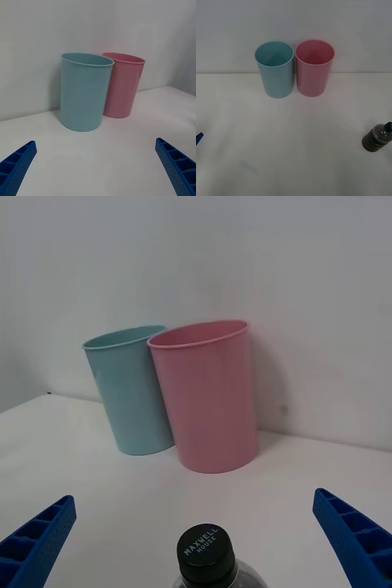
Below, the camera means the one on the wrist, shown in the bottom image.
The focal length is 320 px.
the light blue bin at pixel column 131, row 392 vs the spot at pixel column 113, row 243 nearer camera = the light blue bin at pixel column 131, row 392
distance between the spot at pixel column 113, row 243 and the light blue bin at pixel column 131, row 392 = 32.8 cm
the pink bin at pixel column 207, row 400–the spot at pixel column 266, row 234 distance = 26.4 cm
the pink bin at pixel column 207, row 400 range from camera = 47.8 cm
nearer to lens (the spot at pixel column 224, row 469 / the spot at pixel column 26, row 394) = the spot at pixel column 224, row 469
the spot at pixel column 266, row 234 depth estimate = 49.1 cm
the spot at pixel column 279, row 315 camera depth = 52.7 cm
